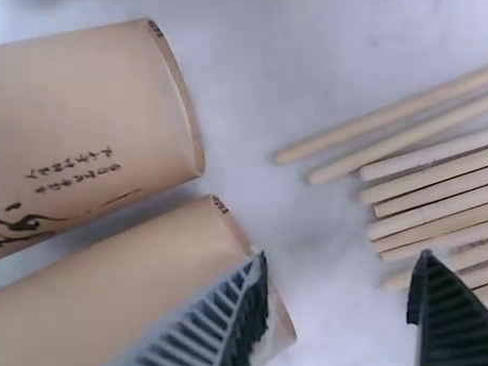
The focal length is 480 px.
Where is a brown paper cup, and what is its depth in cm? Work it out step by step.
Pixel: (76, 126)
Edge pixels: (47, 38), (80, 223)
Apparent size = sqrt((80 - 47)**2 + (223 - 38)**2) = 188 px
Physical size ~ 5.9 cm
Depth = focal length * physical size / apparent size = 480 * 5.9 / 188 = 15.1 cm
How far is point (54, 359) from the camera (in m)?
0.130
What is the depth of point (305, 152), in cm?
18.4
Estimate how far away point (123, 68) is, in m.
0.150
